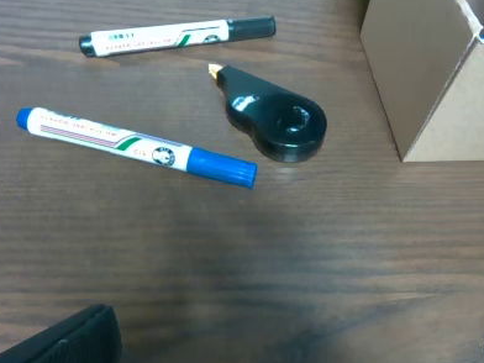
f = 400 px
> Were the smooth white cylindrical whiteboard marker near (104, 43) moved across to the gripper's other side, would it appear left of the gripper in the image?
no
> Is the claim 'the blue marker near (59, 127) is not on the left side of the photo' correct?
no
